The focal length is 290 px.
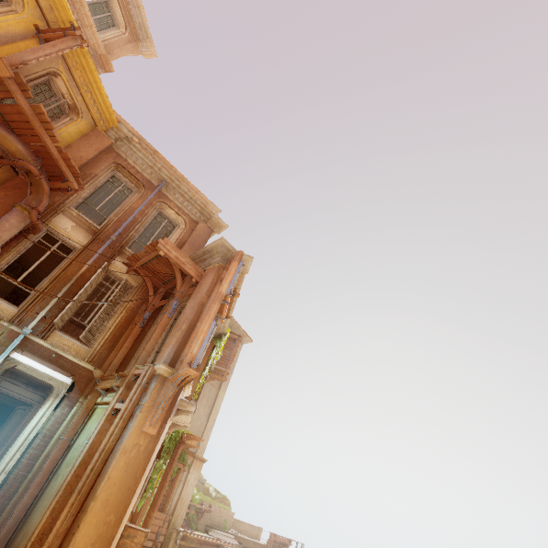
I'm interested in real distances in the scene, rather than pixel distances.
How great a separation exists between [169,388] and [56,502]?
283 centimetres

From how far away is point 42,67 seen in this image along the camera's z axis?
9.42 m

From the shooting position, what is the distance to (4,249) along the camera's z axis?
8.10 meters

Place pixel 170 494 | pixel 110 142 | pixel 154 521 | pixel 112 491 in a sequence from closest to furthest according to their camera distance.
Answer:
pixel 112 491 < pixel 110 142 < pixel 154 521 < pixel 170 494

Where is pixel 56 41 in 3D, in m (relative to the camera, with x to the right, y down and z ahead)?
(-6.25, -6.58, 8.31)

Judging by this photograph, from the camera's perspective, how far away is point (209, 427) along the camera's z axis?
707 inches

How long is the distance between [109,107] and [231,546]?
96.8 ft

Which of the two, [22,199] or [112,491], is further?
[22,199]

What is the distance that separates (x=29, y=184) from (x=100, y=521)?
9.01m

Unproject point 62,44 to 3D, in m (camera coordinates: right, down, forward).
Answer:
(-6.21, -6.63, 8.48)

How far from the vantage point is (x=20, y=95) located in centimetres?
739

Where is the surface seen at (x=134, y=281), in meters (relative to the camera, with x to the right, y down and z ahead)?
(-5.40, 0.31, 11.01)

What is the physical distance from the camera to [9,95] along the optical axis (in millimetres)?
7564

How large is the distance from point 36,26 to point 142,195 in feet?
18.8

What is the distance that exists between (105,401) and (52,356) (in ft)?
6.75

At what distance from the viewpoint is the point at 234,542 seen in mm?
23066

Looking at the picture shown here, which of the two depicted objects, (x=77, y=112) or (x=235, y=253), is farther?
(x=77, y=112)

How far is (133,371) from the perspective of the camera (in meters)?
7.37

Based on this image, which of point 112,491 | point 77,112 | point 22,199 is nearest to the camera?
point 112,491

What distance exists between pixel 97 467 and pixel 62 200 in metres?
8.59

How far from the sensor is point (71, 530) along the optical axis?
5.15m

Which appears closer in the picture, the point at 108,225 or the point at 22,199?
the point at 22,199

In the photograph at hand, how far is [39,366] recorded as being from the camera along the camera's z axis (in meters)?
7.86
